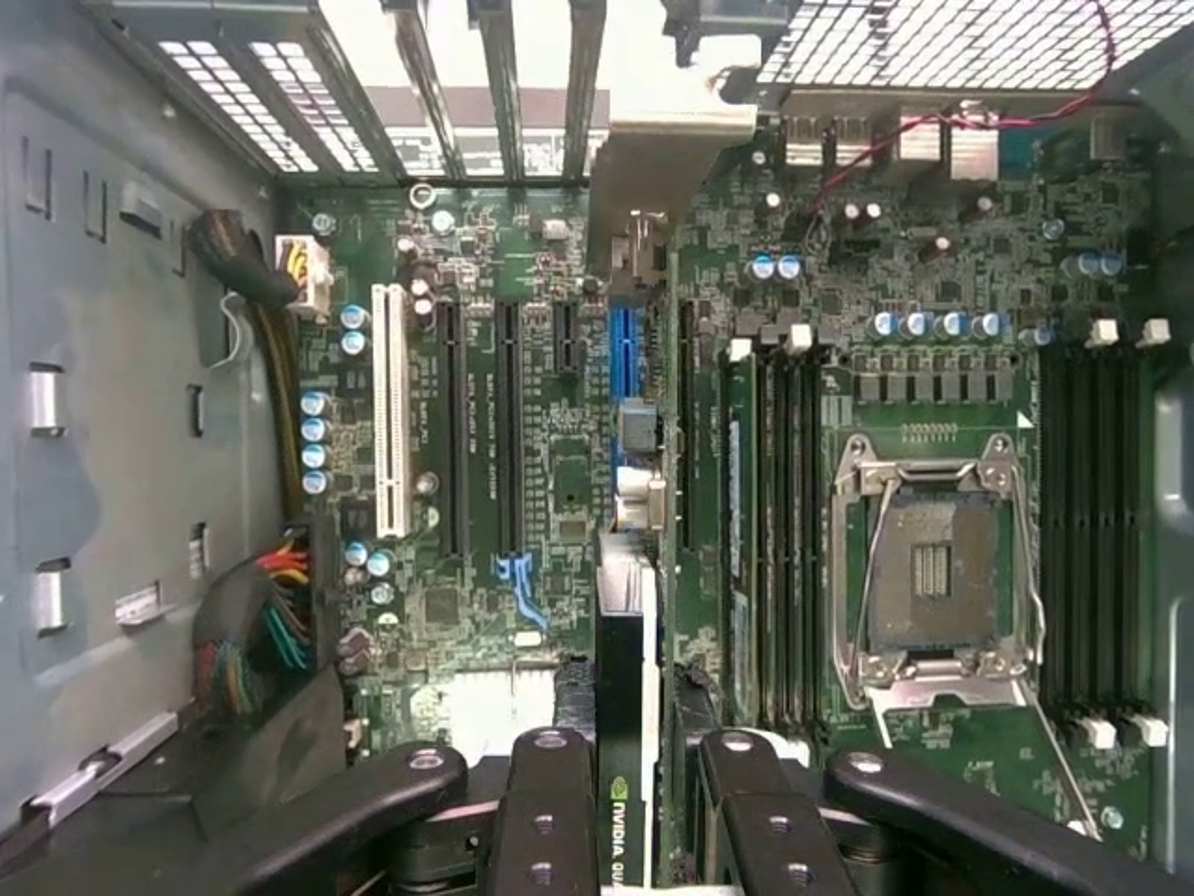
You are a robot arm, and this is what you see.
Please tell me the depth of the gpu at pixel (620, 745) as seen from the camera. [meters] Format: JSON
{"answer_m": 0.129}
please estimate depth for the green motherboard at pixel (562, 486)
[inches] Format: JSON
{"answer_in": 10.5}
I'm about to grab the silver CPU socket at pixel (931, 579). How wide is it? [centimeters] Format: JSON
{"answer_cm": 7.9}
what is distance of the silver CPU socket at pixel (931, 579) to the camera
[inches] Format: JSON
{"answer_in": 10.8}
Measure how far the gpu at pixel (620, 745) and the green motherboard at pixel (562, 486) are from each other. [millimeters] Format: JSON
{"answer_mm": 144}
